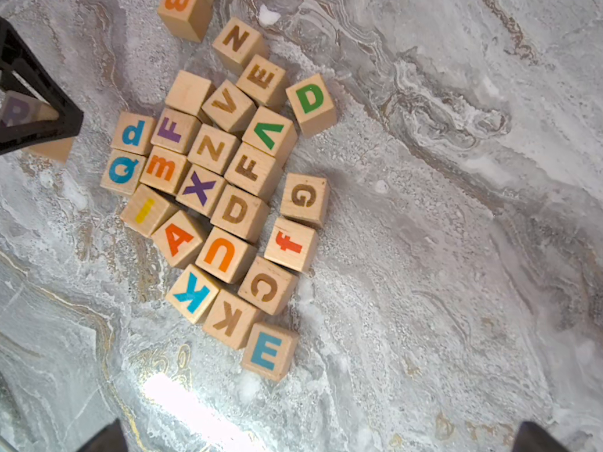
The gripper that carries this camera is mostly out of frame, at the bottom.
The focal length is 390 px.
Question: How far from the tips of my gripper is the letter block at pixel column 273, row 342?
Answer: Around 17.4 cm to the letter block at pixel column 273, row 342.

